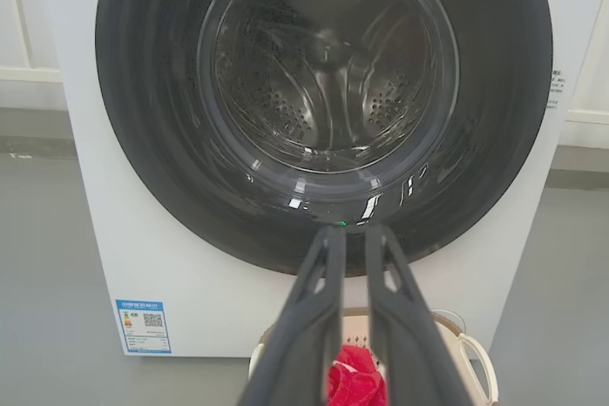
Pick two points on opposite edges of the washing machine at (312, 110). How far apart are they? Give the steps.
Actual size ≈ 59.3 cm
Edges: (70, 110), (564, 110)
Size in pixels = 564 − 70 = 494 px
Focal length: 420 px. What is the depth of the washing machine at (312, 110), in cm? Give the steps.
Depth = focal length × actual size ÷ size in pixels = 420 × 59.3 ÷ 494 = 50.4 cm
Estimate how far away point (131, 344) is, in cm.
65.9
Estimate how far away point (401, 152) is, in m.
0.562
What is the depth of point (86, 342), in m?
0.719
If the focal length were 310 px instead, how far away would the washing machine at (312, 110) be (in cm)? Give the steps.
Depth = focal length × actual size ÷ size in pixels = 310 × 59.3 ÷ 494 = 37.2 cm
